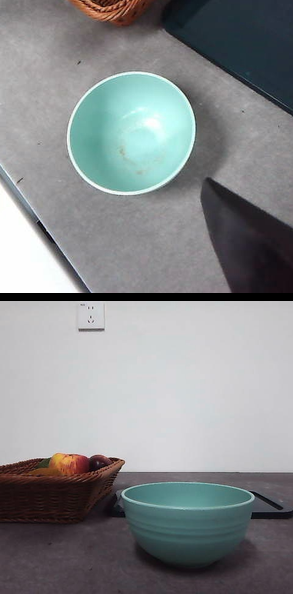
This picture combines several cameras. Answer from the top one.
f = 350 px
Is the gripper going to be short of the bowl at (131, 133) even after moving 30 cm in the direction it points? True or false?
false

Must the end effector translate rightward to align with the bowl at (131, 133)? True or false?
true

